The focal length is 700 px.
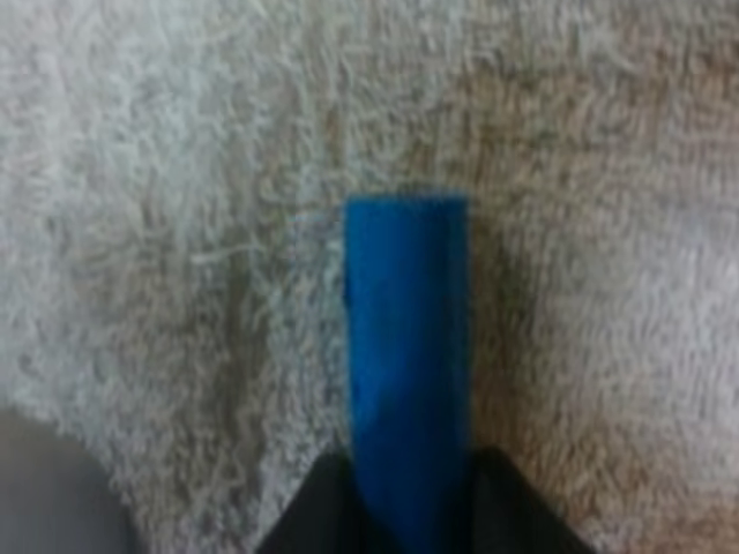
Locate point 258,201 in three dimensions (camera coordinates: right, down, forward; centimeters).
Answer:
(-2.1, -1.5, 11.5)

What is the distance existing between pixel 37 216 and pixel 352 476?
0.242 feet

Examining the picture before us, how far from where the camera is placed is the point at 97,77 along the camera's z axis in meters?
0.115

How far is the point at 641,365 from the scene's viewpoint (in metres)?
0.111

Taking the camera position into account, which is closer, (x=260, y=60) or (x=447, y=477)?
(x=447, y=477)

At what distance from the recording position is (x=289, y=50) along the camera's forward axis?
0.110 m

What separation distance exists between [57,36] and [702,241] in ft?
0.350

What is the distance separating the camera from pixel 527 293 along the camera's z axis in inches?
4.38

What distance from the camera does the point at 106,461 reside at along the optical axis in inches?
5.12

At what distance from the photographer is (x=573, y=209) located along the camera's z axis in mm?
108

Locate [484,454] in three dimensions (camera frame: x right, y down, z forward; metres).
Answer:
(0.013, 0.021, 0.092)

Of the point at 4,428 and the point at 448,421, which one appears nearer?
the point at 448,421

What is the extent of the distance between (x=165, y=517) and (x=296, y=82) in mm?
81

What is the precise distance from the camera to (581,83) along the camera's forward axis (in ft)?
0.340

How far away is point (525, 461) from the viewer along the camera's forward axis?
0.384 ft

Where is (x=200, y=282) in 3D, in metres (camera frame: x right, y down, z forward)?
(-0.031, -0.001, 0.120)

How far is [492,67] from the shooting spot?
0.105 metres

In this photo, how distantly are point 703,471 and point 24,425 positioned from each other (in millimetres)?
117

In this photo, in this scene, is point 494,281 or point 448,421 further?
point 494,281

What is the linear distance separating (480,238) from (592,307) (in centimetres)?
2.0

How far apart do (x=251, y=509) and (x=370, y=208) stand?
0.069 m
